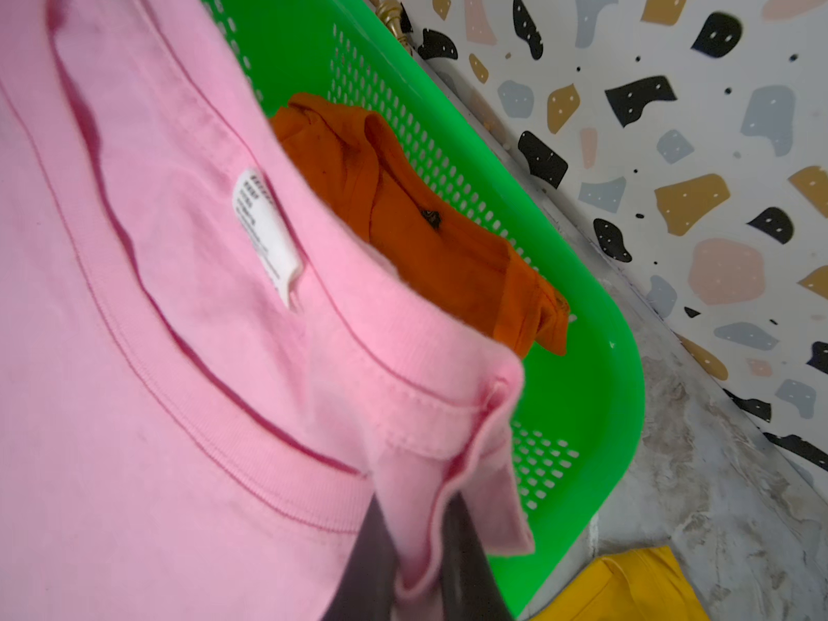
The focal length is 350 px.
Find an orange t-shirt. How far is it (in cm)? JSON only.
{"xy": [455, 262], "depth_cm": 24.4}
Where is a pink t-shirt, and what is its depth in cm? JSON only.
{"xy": [172, 428], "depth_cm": 11.1}
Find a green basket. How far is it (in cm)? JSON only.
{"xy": [307, 46], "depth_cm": 25.4}
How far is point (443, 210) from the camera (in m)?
0.241
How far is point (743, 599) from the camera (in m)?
0.278
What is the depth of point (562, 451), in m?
0.206
